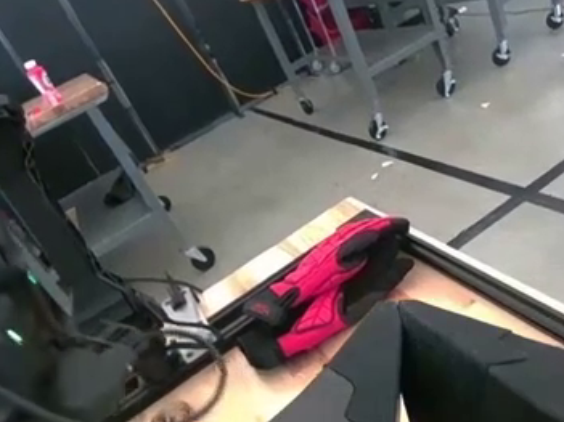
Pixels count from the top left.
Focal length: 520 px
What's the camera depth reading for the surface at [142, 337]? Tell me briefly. Along the camera's viewing axis, the surface at [142, 337] is 0.53 m out.
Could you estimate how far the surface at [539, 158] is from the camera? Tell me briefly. Along the camera's viewing axis, the surface at [539, 158] is 2.22 m out.
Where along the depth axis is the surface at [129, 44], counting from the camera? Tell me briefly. The range from the camera to the surface at [129, 44] is 4.66 m.
